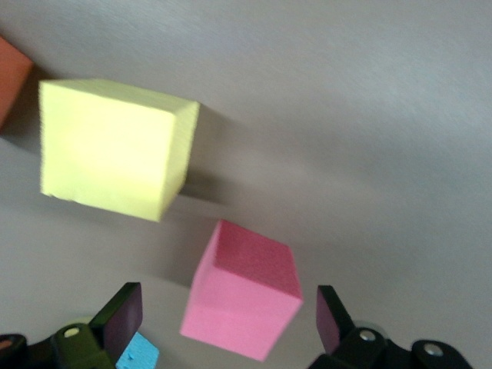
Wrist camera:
Prompt: Which arrow key, left or right, moves a cursor on this image from the crimson cube near (242, 290) toward the yellow cube near (116, 147)?
Response: left

Prompt: Which direction, left or right, must x grow across the image so that the yellow cube near (116, 147) gets a larger x than the crimson cube near (242, 290)?
Response: left

